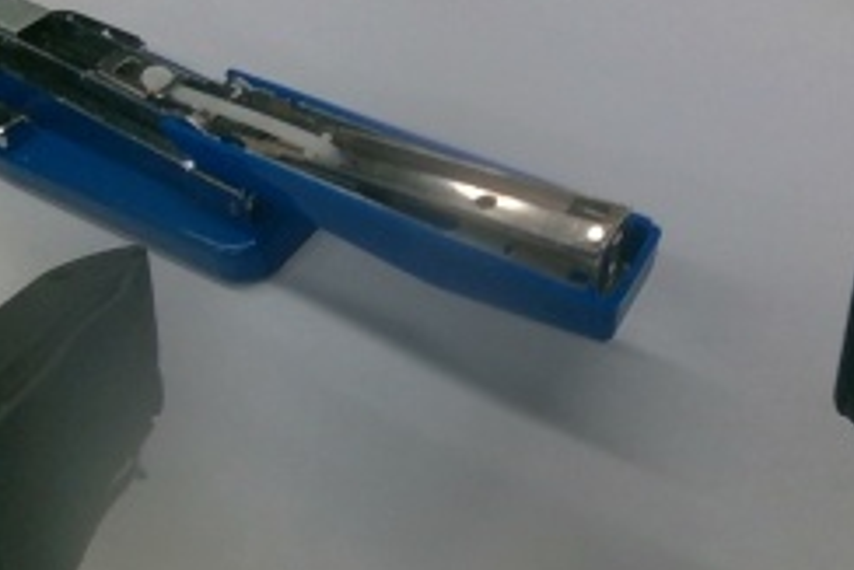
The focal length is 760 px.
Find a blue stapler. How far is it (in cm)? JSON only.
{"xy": [211, 166], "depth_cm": 18.0}
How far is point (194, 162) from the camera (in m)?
0.18
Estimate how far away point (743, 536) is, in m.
0.14
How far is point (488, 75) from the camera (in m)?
0.24
